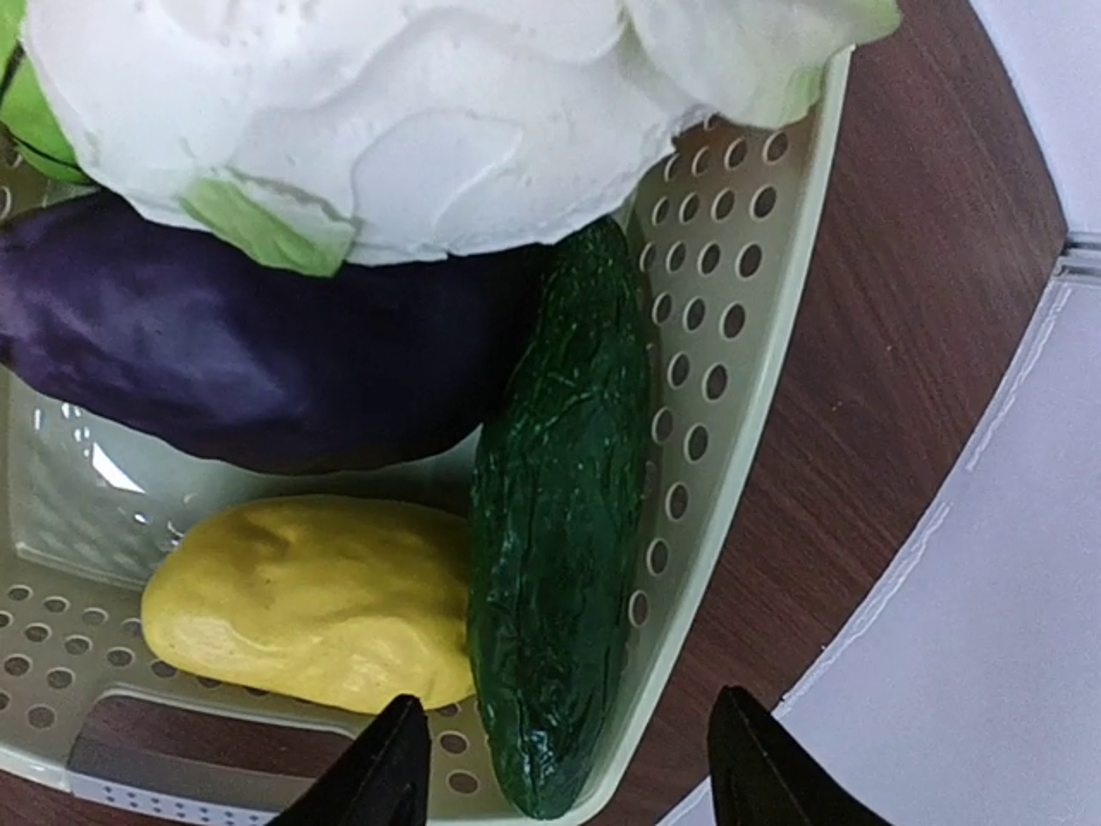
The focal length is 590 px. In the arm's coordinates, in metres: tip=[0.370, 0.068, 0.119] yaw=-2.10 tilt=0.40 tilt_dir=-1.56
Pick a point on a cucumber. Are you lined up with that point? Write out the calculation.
Cucumber: pixel (559, 465)
Spot straight below the gripper: (518, 630)
Offset right in the picture ~ 0.014 m
Offset up in the picture ~ 0.034 m
Picture right, in the arm's axes = (cos(yaw), sin(yaw)) = (cos(-2.10), sin(-2.10)) = (-0.505, -0.863)
Picture up, in the arm's axes = (-sin(yaw), cos(yaw)) = (0.863, -0.505)
Move = offset right * picture right + offset up * picture up = 0.014 * (-0.505, -0.863) + 0.034 * (0.863, -0.505) = (0.022, -0.029) m
Goal = tip + move = (0.370, 0.068) + (0.022, -0.029) = (0.392, 0.039) m
Distance to move = sqrt(0.022**2 + (-0.029)**2) = 0.036 m
Lined up (within 0.02 m)? 0.036 >= 0.02, so no
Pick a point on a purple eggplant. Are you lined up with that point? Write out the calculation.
Purple eggplant: pixel (269, 370)
Spot straight below the gripper: (518, 630)
Offset right in the picture ~ -0.044 m
Offset up in the picture ~ 0.060 m
Picture right, in the arm's axes = (cos(yaw), sin(yaw)) = (cos(-2.10), sin(-2.10)) = (-0.505, -0.863)
Picture up, in the arm's axes = (-sin(yaw), cos(yaw)) = (0.863, -0.505)
Move = offset right * picture right + offset up * picture up = -0.044 * (-0.505, -0.863) + 0.060 * (0.863, -0.505) = (0.074, 0.008) m
Goal = tip + move = (0.370, 0.068) + (0.074, 0.008) = (0.444, 0.076) m
Distance to move = sqrt(0.074**2 + 0.008**2) = 0.074 m
Lined up (within 0.02 m)? 0.074 >= 0.02, so no
